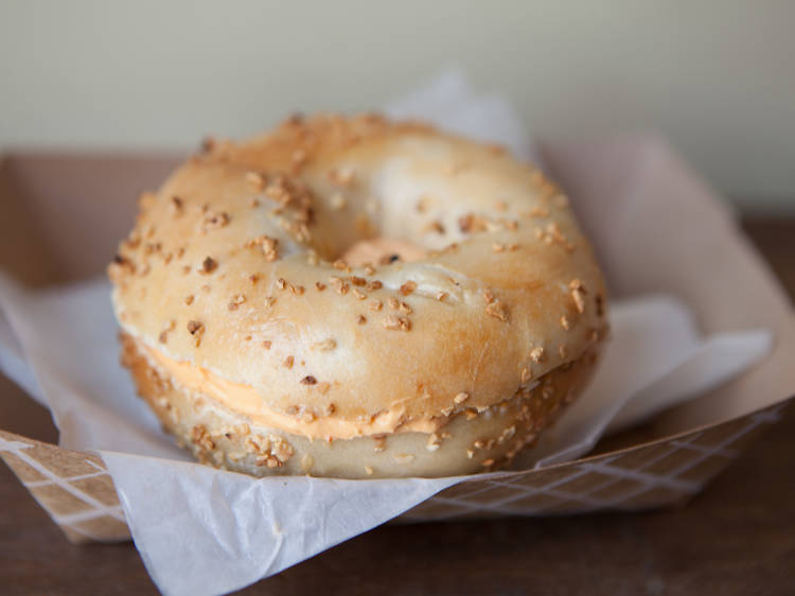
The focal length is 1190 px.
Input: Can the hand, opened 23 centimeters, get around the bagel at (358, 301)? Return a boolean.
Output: True
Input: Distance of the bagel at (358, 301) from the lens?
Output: 24.9 centimeters, roughly.
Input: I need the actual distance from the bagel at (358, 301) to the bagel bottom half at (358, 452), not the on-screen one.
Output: Around 3.2 centimeters, point to point.
